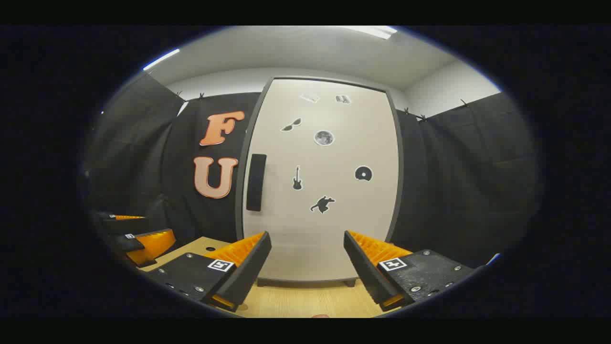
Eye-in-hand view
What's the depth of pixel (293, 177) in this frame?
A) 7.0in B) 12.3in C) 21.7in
B)
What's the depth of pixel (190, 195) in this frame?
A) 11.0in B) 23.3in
B)
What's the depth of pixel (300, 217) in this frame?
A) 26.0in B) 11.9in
B)
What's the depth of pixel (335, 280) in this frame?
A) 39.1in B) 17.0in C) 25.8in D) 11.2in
D)
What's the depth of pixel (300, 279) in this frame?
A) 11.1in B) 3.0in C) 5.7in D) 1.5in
A)
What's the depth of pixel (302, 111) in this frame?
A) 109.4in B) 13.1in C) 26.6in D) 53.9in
B)
